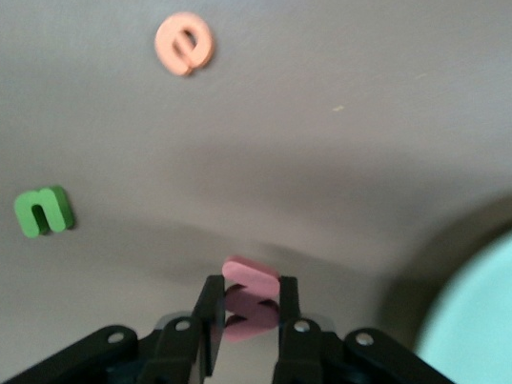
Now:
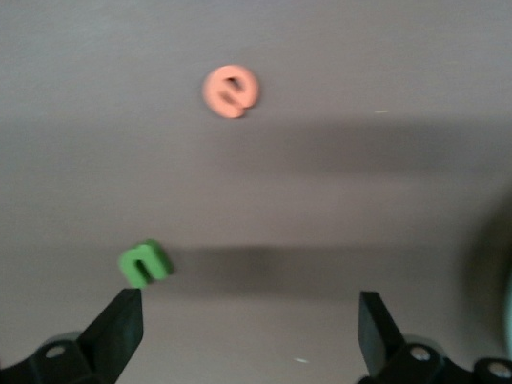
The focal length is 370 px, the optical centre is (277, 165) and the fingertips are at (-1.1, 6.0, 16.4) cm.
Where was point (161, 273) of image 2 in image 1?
[60, 225]
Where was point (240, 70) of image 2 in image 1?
[200, 23]
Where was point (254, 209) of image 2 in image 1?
[179, 179]
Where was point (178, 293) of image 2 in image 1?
[75, 252]
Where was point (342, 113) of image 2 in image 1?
[296, 101]
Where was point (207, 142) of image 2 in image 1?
[145, 94]
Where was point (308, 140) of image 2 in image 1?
[253, 119]
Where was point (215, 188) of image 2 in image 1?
[142, 145]
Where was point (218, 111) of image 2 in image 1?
[165, 62]
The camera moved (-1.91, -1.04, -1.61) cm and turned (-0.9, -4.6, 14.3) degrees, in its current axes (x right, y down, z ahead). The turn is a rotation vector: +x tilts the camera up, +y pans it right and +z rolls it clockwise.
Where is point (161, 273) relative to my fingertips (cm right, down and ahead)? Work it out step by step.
Match in image 1: (60, 225)
Lens distortion: small
Corrected for the turn = (60, 225) rotated by (0.9, 4.6, -14.3) degrees = (118, 263)
Disparity in x = 118 - 161 = -43 px
Pixels from centre = 118 - 277 = -159 px
Depth = (focal length × move right - pixels from centre × move ahead) / disparity = (370 × (-1.91) - (-159) × (-1.61)) / (-43) = (-706.7 - 255.99) / (-43) = -962.69 / (-43) = 22.4 cm
Right of the camera = (x - centre x) × depth / focal length = (161 - 277) × 22.4 / 370 = -7.0 cm
Down from the camera = (y - centre y) × depth / focal length = (273 - 165) × 22.4 / 370 = 6.5 cm
From the fingertips = (right, down, depth) - fingertips = (-7.0, 6.5, 22.4) - (-1.1, 6.0, 16.4) = (-5.9, 0.5, 6.0) cm
Would the fingertips close on that exact spot? no
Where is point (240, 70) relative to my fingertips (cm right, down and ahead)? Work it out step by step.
Match in image 1: (200, 23)
Lens distortion: small
Corrected for the turn = (200, 23) rotated by (0.9, 4.6, -14.3) degrees = (197, 38)
Disparity in x = 197 - 240 = -43 px
Pixels from centre = 197 - 277 = -80 px
Depth = (focal length × move right - pixels from centre × move ahead) / disparity = (370 × (-1.91) - (-80) × (-1.61)) / (-43) = (-706.7 - 128.8) / (-43) = -835.5 / (-43) = 19.4 cm
Right of the camera = (x - centre x) × depth / focal length = (240 - 277) × 19.4 / 370 = -1.9 cm
Down from the camera = (y - centre y) × depth / focal length = (70 - 165) × 19.4 / 370 = -5.0 cm
From the fingertips = (right, down, depth) - fingertips = (-1.9, -5.0, 19.4) - (-1.1, 6.0, 16.4) = (-0.8, -11.0, 3.0) cm
Would the fingertips close on that exact spot? no
